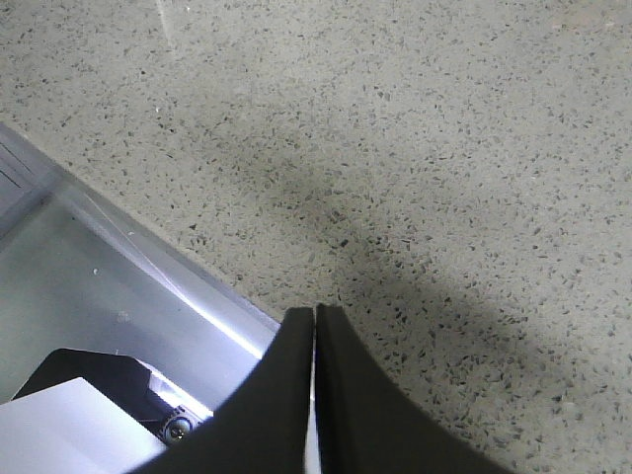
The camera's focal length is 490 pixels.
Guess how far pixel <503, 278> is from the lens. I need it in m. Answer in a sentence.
Measured from the camera, pixel <503, 278> is 0.200 m away.
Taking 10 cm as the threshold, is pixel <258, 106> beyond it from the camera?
yes
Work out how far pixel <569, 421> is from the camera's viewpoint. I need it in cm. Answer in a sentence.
Looking through the camera, pixel <569, 421> is about 18.0 cm away.
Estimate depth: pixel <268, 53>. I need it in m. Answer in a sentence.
The estimated depth of pixel <268, 53> from the camera is 0.250 m.
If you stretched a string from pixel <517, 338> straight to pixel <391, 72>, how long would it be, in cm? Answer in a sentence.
The segment joining pixel <517, 338> and pixel <391, 72> has a length of 13.8 cm.
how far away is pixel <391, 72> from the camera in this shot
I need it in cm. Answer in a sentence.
The depth of pixel <391, 72> is 24.5 cm.
